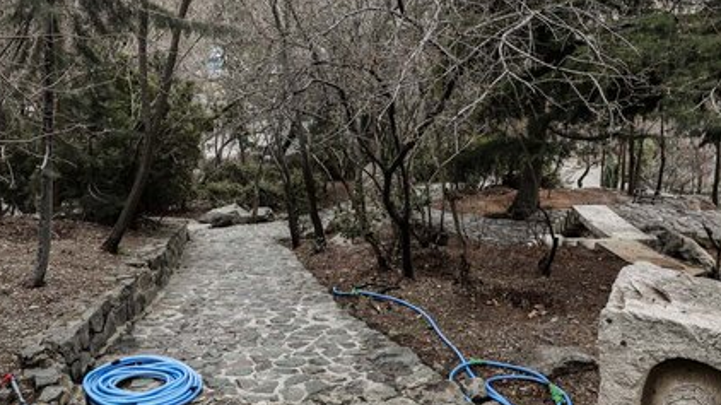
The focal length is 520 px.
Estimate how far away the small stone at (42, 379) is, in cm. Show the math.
Endpoints: (22, 381), (63, 373)
Physical size ≈ 31.0 cm
Size in the image = √((63 - 22)² + (381 - 373)²) = 42 px
Distance = focal length · physical size / size in the image = 520 · 31.0 / 42 = 383.8 cm
